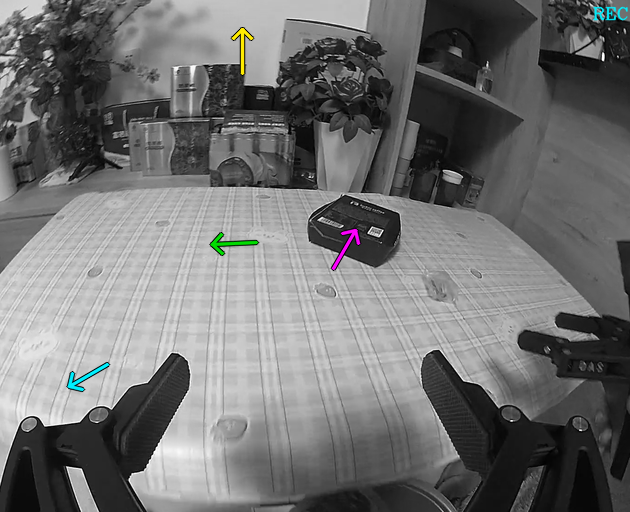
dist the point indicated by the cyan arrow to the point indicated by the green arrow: 289 millimeters
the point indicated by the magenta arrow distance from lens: 435 millimeters
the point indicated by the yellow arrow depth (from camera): 713 millimeters
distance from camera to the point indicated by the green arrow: 417 millimeters
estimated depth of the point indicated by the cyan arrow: 176 millimeters
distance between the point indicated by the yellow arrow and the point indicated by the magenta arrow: 819 millimeters
